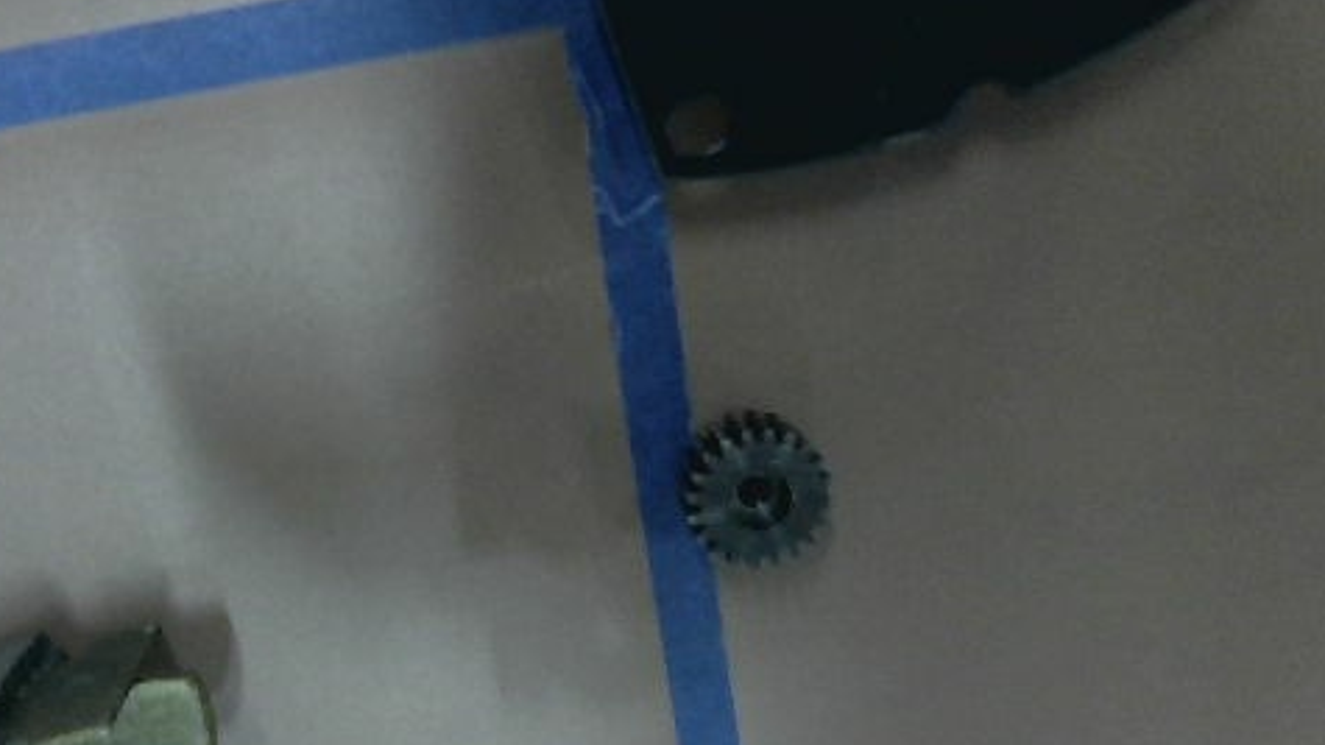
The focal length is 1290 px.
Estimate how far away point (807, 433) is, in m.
0.197
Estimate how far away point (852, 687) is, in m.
0.210
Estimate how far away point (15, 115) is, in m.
0.177
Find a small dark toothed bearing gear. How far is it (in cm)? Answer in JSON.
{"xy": [754, 481], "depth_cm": 19.1}
